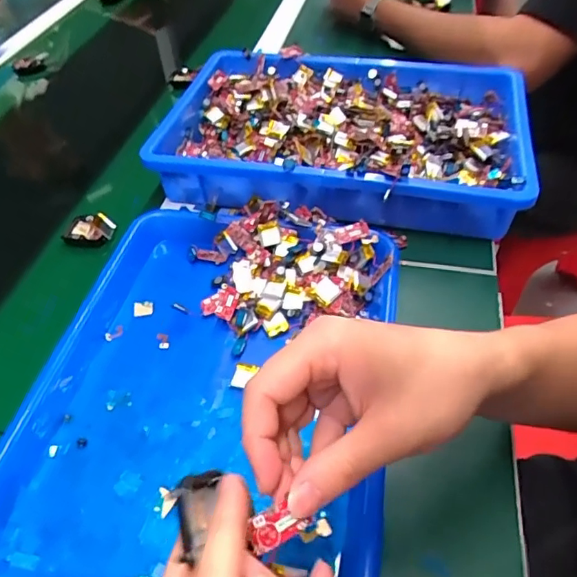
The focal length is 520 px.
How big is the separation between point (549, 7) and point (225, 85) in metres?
0.376

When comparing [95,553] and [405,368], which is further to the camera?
[95,553]

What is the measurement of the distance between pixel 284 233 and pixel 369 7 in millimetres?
477

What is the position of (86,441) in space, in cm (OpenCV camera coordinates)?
(-14.1, 10.6, 36.1)

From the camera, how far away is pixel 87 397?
1.279 feet

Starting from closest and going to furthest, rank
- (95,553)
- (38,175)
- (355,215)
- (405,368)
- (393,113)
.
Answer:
(405,368)
(95,553)
(355,215)
(393,113)
(38,175)

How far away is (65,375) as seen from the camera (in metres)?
0.412

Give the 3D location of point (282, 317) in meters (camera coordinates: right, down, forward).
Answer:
(-0.005, 0.024, 0.426)

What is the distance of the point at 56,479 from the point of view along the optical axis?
344 mm

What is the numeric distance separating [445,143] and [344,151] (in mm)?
106

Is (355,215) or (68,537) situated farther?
(355,215)

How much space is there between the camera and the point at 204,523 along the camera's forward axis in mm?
215

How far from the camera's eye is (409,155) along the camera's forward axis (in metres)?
0.506

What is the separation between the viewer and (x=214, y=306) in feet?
1.436

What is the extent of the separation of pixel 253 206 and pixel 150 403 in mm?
225

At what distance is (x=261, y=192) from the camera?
1.664ft

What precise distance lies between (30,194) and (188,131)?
0.904 m

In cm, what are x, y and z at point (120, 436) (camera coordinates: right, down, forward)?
(-11.8, 10.4, 36.4)

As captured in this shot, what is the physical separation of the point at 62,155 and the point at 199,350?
117.1cm

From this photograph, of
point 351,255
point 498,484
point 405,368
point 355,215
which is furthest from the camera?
point 355,215

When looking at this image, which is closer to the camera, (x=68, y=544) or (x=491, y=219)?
(x=68, y=544)

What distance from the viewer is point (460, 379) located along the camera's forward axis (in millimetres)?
238

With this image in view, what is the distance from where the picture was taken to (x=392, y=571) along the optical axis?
342mm
